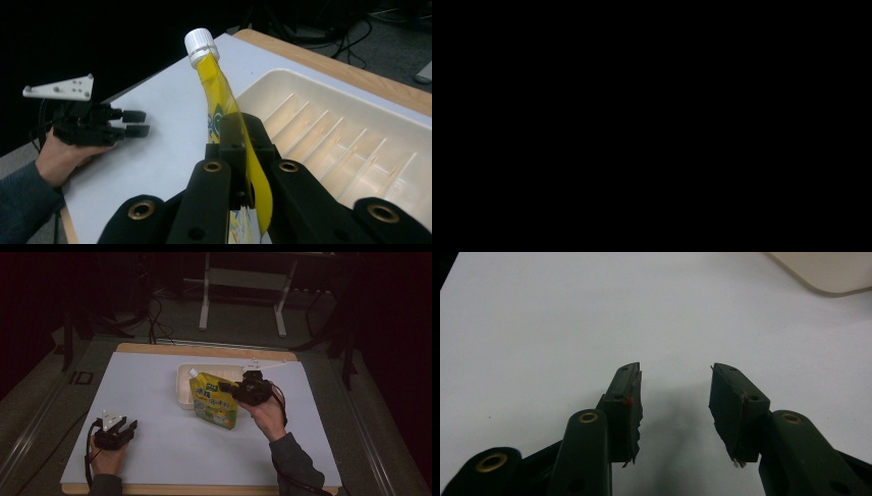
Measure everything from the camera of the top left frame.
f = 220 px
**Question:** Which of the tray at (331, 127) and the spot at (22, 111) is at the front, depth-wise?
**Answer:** The tray at (331, 127) is nearer the lens.

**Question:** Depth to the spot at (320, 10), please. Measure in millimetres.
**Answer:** Its depth is about 1386 mm.

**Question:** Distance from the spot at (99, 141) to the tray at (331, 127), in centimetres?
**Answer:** Looks like 33.7 cm.

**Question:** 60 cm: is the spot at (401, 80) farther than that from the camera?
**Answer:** Yes

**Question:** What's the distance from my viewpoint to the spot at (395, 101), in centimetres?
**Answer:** Roughly 38.2 cm from the viewpoint.

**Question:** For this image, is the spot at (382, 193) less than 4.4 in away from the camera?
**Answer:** No

